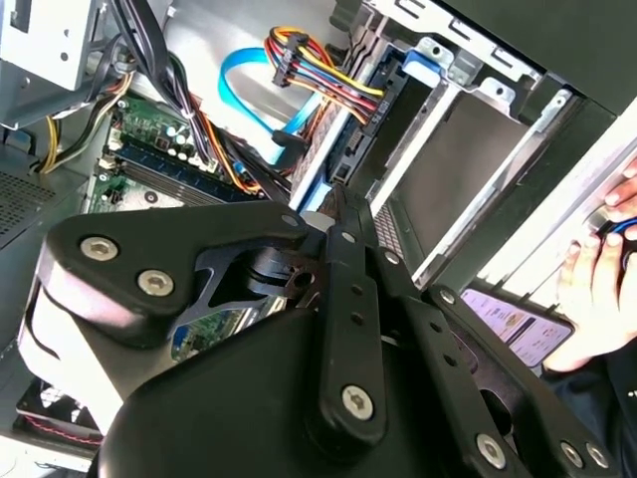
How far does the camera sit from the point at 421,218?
295 millimetres

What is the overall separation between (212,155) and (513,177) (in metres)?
0.208

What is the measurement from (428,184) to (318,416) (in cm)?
27.0

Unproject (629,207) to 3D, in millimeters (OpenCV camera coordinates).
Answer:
(290, -27, 361)

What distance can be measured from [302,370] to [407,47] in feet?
0.500

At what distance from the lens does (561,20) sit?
0.152 metres

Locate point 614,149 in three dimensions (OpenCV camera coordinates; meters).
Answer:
(0.272, -0.079, 0.357)

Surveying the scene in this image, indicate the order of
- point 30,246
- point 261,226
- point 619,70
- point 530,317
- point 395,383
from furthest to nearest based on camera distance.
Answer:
point 530,317, point 30,246, point 619,70, point 261,226, point 395,383

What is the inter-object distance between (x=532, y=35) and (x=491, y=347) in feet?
0.416

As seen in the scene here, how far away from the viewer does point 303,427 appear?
6.4 cm

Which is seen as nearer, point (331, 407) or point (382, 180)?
point (331, 407)

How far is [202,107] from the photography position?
0.337 meters

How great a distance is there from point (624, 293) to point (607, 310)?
35 millimetres

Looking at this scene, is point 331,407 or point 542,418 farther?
point 542,418

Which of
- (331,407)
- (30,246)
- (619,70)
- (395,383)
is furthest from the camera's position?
(30,246)

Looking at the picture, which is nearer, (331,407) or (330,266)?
(331,407)

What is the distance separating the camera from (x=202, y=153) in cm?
29.6

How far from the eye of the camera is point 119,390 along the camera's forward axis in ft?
0.203

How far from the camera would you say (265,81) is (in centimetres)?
32.8

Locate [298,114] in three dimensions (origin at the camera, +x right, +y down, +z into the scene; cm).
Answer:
(-1.4, -8.9, 28.7)

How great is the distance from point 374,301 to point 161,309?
48 millimetres

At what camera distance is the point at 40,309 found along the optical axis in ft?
0.238

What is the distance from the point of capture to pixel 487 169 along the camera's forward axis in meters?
0.233
